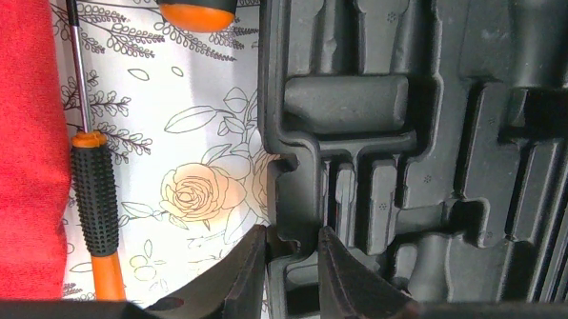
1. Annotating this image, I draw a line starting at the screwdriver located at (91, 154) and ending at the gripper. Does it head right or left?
right
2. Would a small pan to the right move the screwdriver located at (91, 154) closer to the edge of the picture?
yes
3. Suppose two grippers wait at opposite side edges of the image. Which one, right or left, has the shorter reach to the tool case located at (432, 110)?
right
